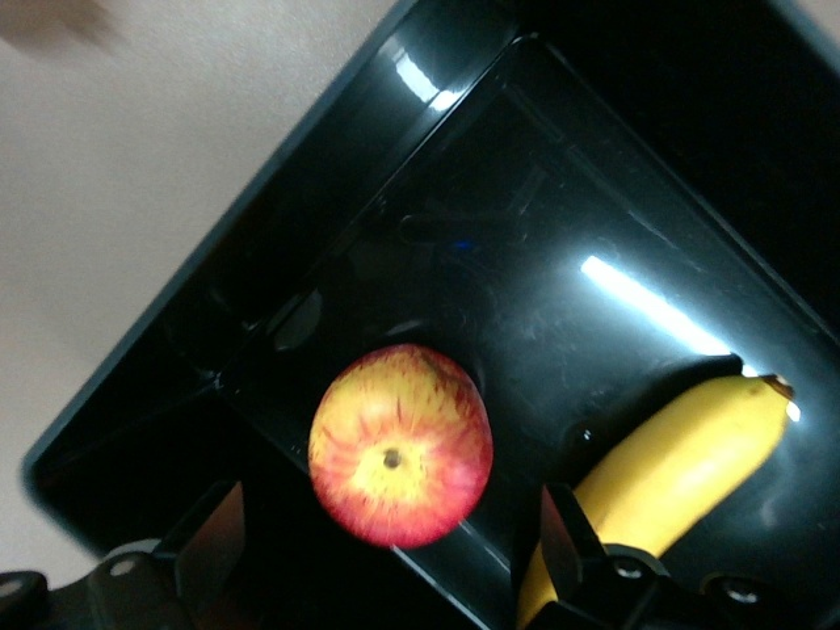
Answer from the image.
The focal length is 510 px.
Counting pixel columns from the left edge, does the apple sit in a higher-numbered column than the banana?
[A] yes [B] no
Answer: B
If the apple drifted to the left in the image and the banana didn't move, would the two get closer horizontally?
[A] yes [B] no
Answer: B
